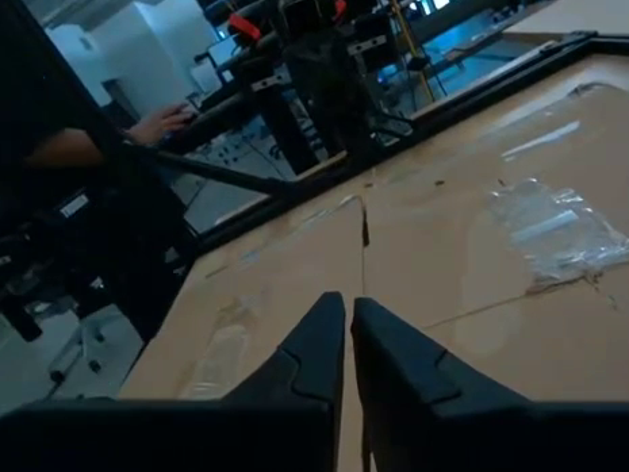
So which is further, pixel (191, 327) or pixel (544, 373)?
pixel (191, 327)

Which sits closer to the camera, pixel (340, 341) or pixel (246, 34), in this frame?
pixel (340, 341)

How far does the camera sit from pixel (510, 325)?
about 11 inches

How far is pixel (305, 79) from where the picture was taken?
about 21 inches

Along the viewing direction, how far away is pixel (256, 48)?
about 22 inches

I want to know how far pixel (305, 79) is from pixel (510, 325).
about 15 inches

